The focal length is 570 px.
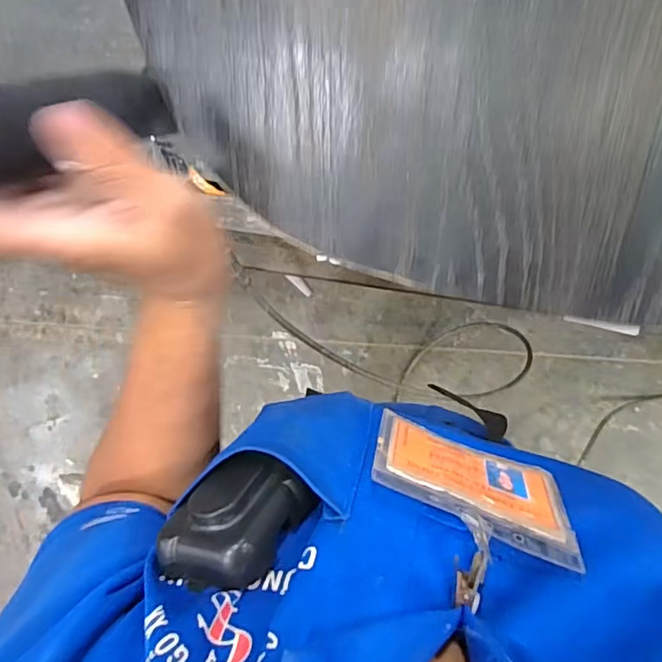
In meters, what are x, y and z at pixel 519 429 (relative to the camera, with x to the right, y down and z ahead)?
(0.463, 0.241, 1.407)

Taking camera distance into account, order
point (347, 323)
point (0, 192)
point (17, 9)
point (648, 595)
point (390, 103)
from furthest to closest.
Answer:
point (347, 323) → point (17, 9) → point (390, 103) → point (648, 595) → point (0, 192)

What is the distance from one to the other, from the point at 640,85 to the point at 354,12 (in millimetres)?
145

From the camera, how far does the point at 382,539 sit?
0.25 meters

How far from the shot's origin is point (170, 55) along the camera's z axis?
1.010 feet

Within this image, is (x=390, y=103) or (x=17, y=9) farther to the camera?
(x=17, y=9)

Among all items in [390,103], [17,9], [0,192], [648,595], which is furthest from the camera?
[17,9]

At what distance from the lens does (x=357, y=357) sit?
1.42m

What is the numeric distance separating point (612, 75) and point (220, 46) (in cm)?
20.1

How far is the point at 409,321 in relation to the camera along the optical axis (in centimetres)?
144.6

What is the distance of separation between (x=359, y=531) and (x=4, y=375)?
1.47m

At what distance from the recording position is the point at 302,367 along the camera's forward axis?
143.1 cm

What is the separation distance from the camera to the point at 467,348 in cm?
142.2

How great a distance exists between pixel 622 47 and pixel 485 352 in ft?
3.89

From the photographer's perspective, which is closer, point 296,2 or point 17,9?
point 296,2

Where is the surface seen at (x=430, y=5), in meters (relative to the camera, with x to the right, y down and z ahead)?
(0.049, -0.160, 0.274)

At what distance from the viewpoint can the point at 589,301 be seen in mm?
319

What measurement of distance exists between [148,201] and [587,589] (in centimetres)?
25.7

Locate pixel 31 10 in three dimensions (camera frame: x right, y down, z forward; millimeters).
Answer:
(-418, -447, 781)

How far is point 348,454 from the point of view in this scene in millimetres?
286

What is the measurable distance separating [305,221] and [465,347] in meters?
1.15

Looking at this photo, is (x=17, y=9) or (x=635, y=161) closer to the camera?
(x=635, y=161)

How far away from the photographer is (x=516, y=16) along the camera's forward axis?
0.888ft
